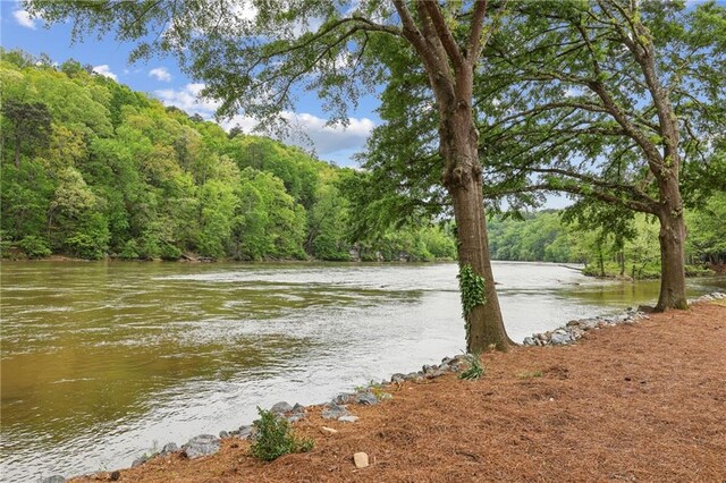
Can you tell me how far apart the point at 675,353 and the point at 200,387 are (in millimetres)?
7892

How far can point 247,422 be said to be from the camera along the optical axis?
240 inches

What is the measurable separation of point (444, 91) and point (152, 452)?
691 cm

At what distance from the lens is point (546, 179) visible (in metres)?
12.1

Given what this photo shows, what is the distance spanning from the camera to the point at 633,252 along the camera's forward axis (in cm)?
4241

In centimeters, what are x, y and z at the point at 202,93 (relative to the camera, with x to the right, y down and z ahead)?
(-334, -308, 916)

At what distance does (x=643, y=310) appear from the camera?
12781 millimetres

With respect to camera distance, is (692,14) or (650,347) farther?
(692,14)

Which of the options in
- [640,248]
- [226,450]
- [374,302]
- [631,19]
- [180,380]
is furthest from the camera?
[640,248]

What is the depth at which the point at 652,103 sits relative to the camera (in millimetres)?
13750

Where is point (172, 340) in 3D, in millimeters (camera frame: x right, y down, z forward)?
(-4821, 2518, 11172)

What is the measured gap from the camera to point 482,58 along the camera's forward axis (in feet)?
35.8

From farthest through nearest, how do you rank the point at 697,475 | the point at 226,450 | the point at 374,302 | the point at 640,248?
the point at 640,248 > the point at 374,302 > the point at 226,450 > the point at 697,475

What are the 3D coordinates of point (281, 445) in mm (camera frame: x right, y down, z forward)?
(-663, 1665, 3602)

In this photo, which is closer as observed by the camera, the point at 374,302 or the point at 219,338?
the point at 219,338

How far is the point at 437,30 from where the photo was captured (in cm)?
743

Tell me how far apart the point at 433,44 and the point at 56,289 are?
68.3 ft

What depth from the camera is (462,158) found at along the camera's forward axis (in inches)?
298

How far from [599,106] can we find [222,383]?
11118 millimetres

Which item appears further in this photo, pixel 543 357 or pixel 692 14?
pixel 692 14

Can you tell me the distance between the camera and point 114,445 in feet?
17.7

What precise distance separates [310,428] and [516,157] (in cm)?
1016

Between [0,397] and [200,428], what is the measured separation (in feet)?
11.9
